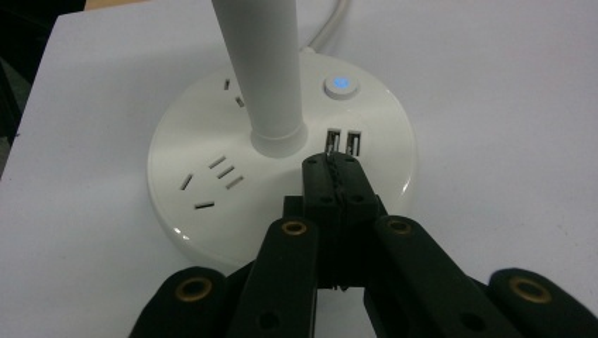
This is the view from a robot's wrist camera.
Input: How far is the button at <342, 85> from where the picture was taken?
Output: around 14.4 cm
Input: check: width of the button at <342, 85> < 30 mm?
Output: yep
